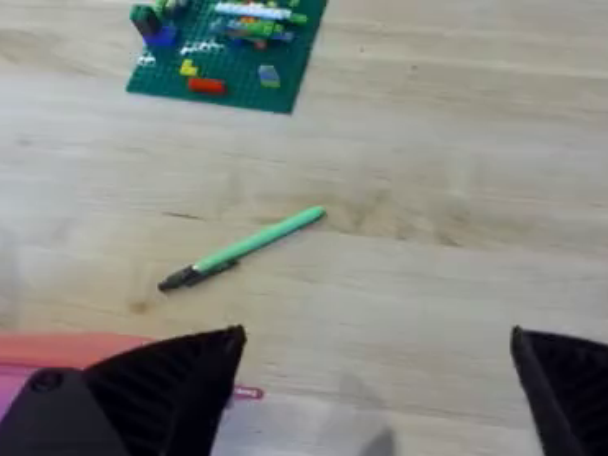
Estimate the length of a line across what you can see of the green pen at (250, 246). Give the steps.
True size: about 14.6 cm
Opposite edges: (159, 290), (323, 212)
Apparent size = sqrt((323 - 159)^2 + (290 - 212)^2) = 182 px
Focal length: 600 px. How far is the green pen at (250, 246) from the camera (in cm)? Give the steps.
Distance = focal length * true size / apparent size = 600 * 14.6 / 182 = 48.1 cm
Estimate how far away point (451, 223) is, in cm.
49.0
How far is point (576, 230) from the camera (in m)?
0.482
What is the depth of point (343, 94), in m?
0.547
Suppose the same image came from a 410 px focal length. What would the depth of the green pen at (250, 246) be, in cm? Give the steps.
Distance = focal length * true size / apparent size = 410 * 14.6 / 182 = 32.9 cm
